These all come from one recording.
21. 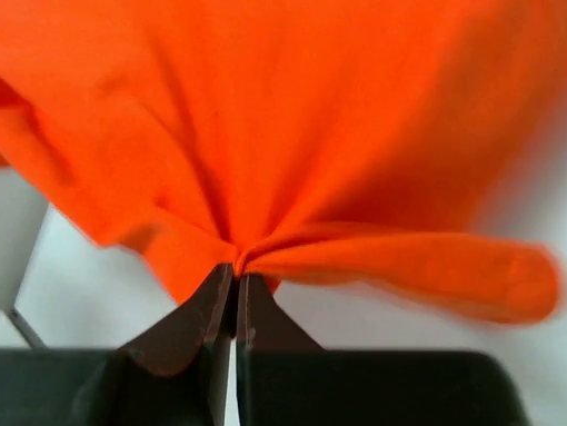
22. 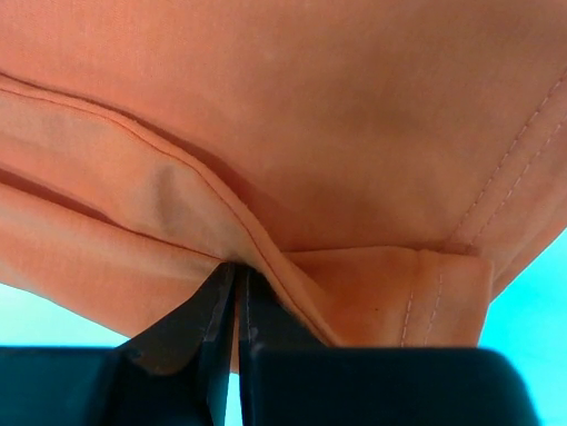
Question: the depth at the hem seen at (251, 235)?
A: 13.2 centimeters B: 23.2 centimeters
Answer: A

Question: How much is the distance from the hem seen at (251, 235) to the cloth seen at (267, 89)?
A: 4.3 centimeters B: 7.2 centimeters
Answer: A

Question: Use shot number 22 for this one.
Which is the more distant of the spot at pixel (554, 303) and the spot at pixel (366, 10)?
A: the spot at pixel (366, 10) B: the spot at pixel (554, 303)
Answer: B

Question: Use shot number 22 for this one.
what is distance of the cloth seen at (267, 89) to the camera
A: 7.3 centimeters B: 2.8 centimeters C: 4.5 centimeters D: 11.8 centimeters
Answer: D

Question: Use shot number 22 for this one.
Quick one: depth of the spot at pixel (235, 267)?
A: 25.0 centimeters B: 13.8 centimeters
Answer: B

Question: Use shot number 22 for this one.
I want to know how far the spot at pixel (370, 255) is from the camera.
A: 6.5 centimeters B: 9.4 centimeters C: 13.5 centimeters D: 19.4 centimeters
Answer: C

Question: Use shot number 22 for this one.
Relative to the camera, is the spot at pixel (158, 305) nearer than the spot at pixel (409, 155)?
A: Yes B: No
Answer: B

